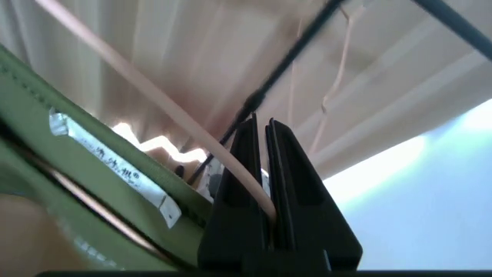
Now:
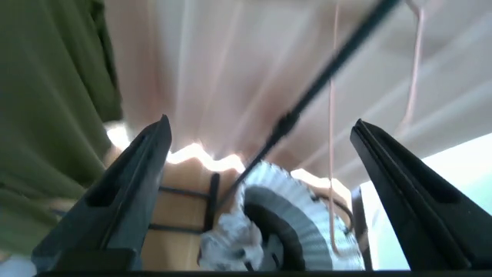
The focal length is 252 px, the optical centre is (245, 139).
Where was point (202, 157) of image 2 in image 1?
[169, 148]
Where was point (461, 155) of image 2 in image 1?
[389, 155]
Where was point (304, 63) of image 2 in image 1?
[267, 63]
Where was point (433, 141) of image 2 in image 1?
[370, 144]
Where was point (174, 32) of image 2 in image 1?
[157, 22]
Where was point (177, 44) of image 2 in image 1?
[159, 33]
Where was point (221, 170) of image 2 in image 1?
[186, 161]
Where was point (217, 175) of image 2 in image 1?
[182, 167]
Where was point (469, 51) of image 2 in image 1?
[391, 67]
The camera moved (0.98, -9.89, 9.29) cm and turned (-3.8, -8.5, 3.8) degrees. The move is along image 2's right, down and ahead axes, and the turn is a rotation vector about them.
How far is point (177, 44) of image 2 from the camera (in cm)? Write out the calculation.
Same point in image 1: (159, 33)
Lens distortion: small
Without the rotation = (159, 33) rotated by (3.8, 8.5, -3.8) degrees = (190, 22)
Shift in y = 22 - 44 = -22 px
Pixels from centre = 22 - 139 = -117 px
Depth = (focal length × move down - pixels from centre × move ahead) / shift = (252 × (-9.89) - (-117) × 9.29) / (-22) = (-2492.28 - (-1086.93)) / (-22) = -1405.35 / (-22) = 63.9 cm
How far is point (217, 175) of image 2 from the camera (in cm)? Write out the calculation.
Same point in image 1: (182, 167)
Lens distortion: small
Without the rotation = (182, 167) rotated by (3.8, 8.5, -3.8) degrees = (222, 152)
Shift in y = 152 - 175 = -23 px
Pixels from centre = 152 - 139 = 13 px
Depth = (focal length × move down - pixels from centre × move ahead) / shift = (252 × (-9.89) - 13 × 9.29) / (-23) = (-2492.28 - 120.77) / (-23) = -2613.05 / (-23) = 113.6 cm
